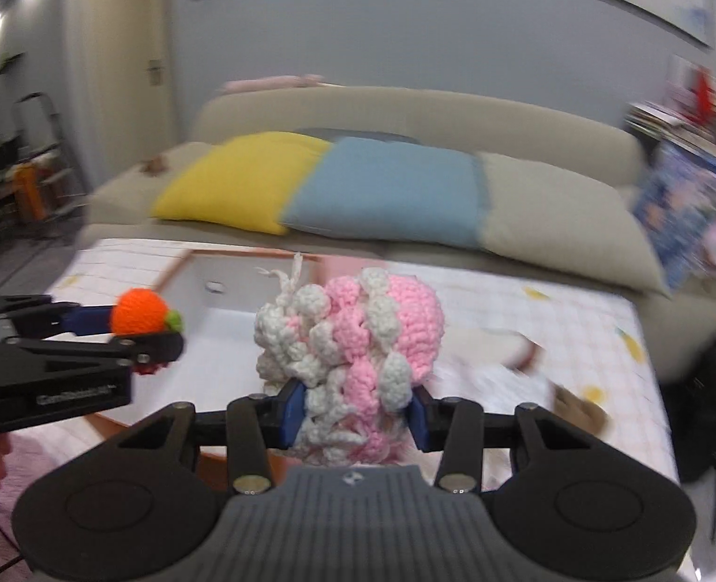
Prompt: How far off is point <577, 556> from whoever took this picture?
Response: The depth is 3.3cm.

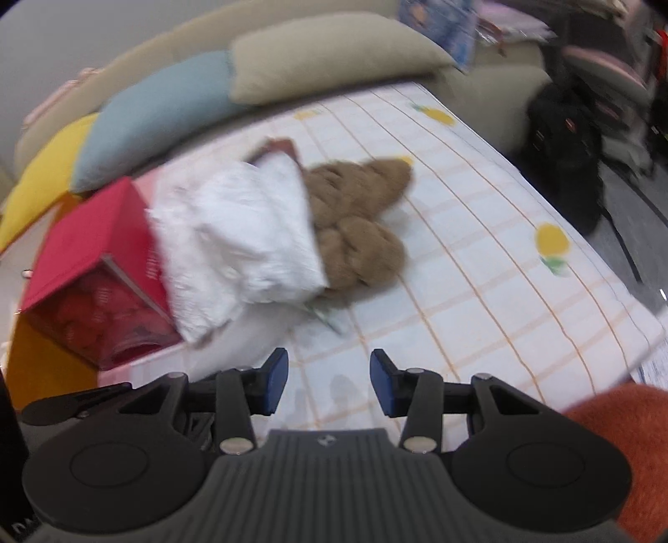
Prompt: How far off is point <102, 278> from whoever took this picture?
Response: The depth is 18.6cm.

